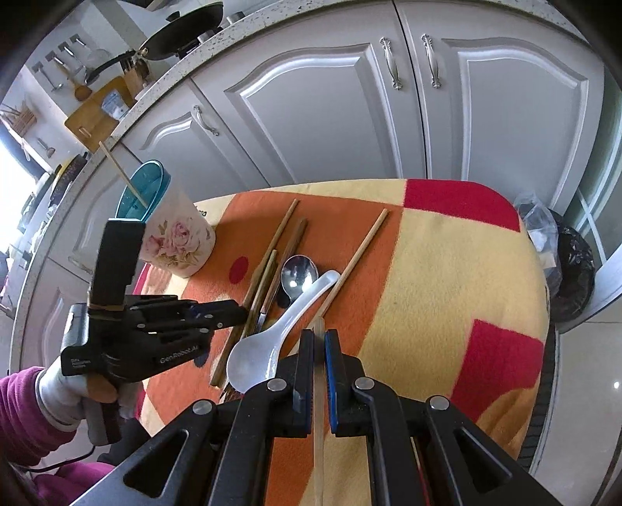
Q: How far away does the white spoon at [268, 347] sit from the point where this was shot? No need to be exact. Write numbers in words.
A: eight inches
Q: what depth is the point at [113, 262] at
No need to be exact. Write numbers in words.
A: four inches
Q: Let me know the depth of the point at [274, 336]. No need to be exact. Write numbers in words.
A: eight inches
